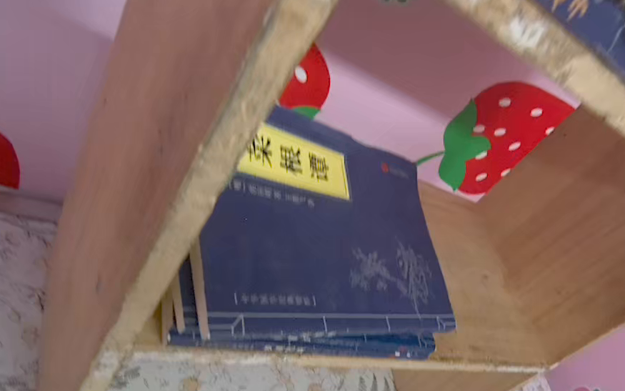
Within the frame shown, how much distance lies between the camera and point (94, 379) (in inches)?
10.13

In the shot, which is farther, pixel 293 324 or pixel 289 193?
pixel 289 193

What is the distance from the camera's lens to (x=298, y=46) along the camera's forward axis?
0.14 metres

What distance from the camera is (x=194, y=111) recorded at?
0.565 ft

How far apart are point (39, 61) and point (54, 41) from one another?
2.3cm

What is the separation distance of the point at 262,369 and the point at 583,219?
1.193 ft

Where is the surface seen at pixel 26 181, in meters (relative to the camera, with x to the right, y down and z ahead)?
(-0.269, -0.007, 0.530)

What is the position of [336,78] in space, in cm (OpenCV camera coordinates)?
(2.8, -10.3, 49.1)

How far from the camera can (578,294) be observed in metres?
0.41

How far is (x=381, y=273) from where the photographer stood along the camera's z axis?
11.93 inches

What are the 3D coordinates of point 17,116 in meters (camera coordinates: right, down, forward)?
(-0.245, -0.058, 0.481)

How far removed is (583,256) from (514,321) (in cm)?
8.8

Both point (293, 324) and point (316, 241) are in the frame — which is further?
point (316, 241)

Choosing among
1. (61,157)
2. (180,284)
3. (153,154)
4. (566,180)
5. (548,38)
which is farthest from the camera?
(61,157)

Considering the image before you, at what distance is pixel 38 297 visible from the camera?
0.46m

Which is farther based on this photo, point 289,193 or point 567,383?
point 567,383

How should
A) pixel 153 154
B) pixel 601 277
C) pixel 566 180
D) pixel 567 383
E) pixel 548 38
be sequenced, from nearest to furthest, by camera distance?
pixel 548 38 < pixel 153 154 < pixel 601 277 < pixel 566 180 < pixel 567 383

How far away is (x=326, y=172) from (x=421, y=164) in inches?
11.89

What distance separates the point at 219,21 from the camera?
0.17m

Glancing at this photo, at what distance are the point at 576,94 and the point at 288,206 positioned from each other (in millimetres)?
165

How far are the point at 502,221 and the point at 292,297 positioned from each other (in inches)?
13.14

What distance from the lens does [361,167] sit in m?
0.34

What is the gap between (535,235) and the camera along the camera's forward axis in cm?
46.6
